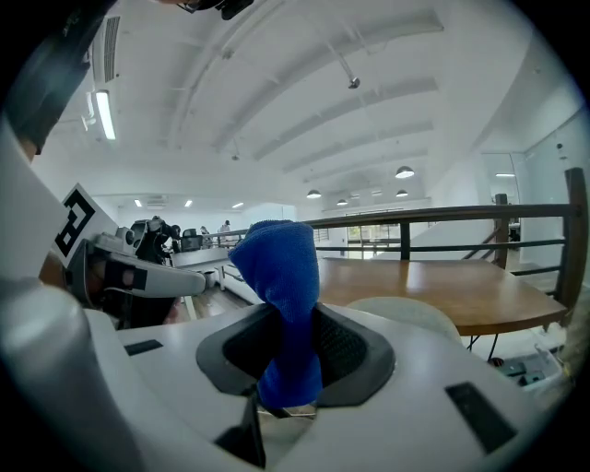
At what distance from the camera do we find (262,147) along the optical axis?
4.02m

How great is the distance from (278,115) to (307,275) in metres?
3.98

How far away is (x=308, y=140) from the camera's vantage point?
3811 millimetres

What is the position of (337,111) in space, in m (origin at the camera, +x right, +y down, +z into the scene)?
(0.997, -2.973, 2.626)

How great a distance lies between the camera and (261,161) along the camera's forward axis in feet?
15.53

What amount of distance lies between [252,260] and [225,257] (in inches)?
50.41

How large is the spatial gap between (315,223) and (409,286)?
0.80 meters

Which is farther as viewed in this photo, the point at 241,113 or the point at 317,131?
the point at 317,131

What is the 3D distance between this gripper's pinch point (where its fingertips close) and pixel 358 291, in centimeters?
40.3

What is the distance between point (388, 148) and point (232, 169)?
17.002 ft

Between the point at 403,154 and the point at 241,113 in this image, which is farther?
the point at 403,154

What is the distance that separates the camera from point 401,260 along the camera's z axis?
69.5 centimetres

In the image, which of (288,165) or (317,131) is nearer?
(317,131)

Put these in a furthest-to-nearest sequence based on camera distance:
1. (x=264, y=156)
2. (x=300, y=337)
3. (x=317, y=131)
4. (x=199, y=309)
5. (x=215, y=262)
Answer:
(x=264, y=156), (x=317, y=131), (x=199, y=309), (x=215, y=262), (x=300, y=337)

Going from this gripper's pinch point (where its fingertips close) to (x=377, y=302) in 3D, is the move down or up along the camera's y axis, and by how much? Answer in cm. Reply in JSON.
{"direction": "down", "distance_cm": 9.0}

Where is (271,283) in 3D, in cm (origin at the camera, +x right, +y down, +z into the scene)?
(-1.7, 3.2, 9.0)

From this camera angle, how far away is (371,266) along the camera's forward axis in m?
0.67

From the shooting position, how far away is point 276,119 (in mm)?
2880

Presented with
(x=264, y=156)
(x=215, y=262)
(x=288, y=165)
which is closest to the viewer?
(x=215, y=262)

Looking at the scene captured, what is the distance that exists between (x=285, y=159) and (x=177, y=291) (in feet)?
18.24

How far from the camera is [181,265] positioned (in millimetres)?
926

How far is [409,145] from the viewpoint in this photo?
3240mm

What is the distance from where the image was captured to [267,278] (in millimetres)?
90

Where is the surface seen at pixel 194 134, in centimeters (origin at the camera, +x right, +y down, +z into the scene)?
(-252.5, -249.5, 254.2)

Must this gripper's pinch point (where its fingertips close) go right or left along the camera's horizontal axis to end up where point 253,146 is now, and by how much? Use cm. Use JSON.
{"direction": "left", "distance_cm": 132.8}

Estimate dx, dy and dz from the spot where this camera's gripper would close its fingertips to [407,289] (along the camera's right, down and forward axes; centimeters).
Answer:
(37.8, 12.7, 26.8)

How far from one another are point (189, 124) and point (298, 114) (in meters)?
2.56
